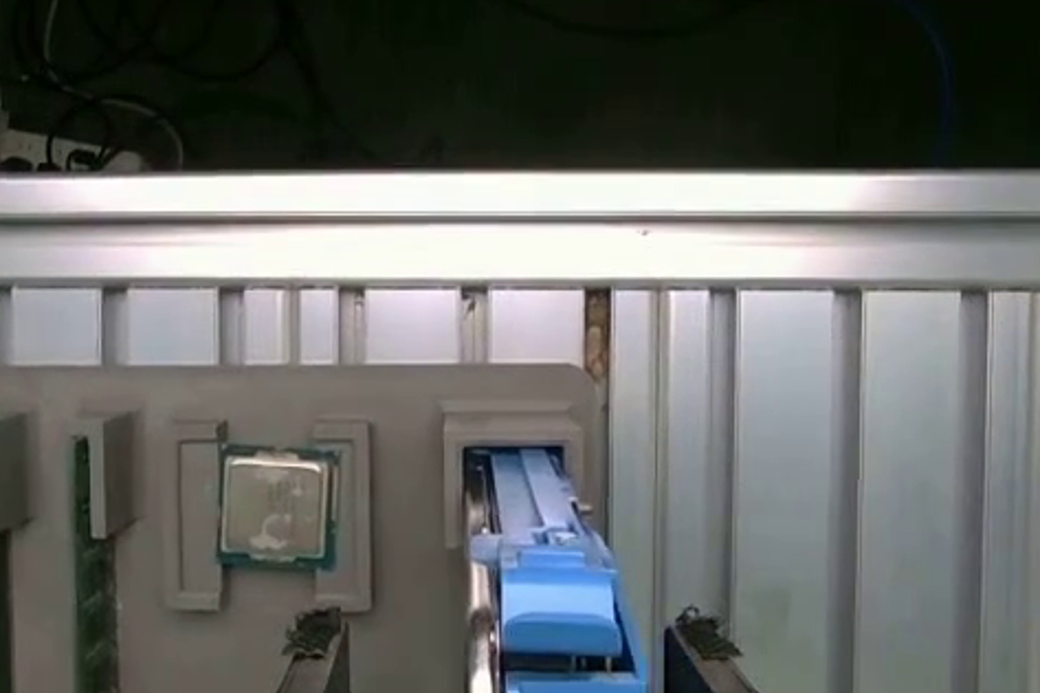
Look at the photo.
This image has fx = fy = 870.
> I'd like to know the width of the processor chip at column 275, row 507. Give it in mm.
I'd estimate 36 mm.
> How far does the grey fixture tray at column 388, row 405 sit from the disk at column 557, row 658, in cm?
Around 15.5 cm, point to point.
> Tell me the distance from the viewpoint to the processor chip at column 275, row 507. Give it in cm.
26.7 cm or so.
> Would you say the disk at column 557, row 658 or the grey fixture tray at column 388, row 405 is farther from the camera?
The grey fixture tray lies farther out.
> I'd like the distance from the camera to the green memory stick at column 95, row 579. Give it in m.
Depth: 0.268 m.
